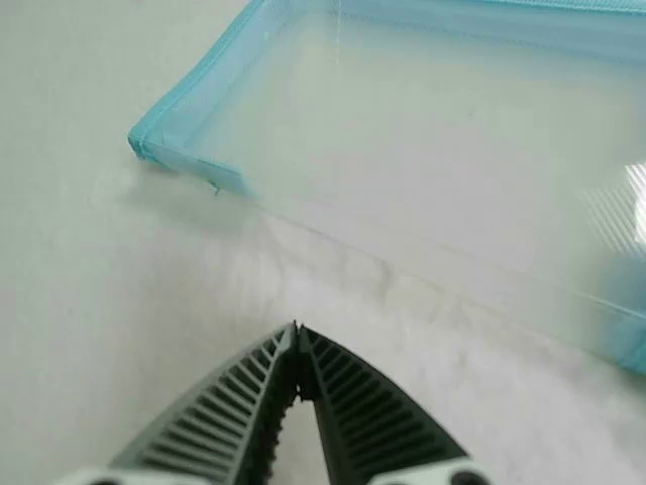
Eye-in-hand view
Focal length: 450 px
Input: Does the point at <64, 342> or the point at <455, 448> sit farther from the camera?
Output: the point at <64, 342>
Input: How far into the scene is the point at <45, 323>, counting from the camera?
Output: 200 millimetres
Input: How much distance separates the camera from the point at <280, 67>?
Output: 228 millimetres
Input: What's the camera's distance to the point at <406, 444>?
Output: 86 millimetres
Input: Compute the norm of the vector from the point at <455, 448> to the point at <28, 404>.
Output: 179 millimetres
